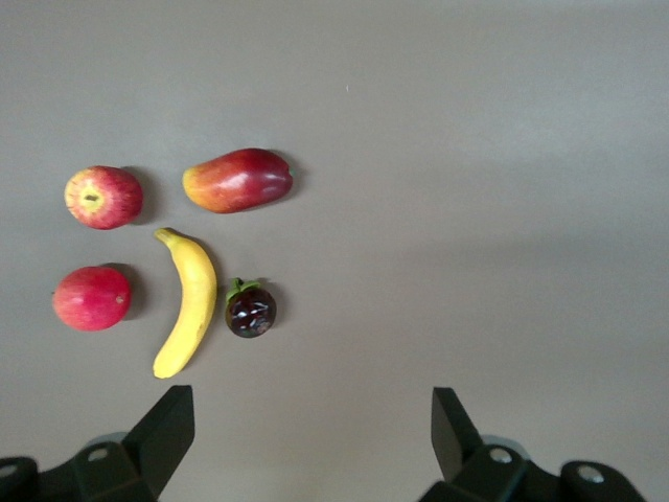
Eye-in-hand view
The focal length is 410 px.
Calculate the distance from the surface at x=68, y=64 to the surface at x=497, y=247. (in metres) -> 0.542
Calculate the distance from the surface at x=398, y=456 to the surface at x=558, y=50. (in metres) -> 0.534
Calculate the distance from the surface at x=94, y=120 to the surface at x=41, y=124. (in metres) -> 0.065
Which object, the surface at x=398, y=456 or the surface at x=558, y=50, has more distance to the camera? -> surface at x=398, y=456
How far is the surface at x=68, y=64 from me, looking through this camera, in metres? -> 0.460
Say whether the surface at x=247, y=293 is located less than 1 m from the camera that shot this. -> Yep
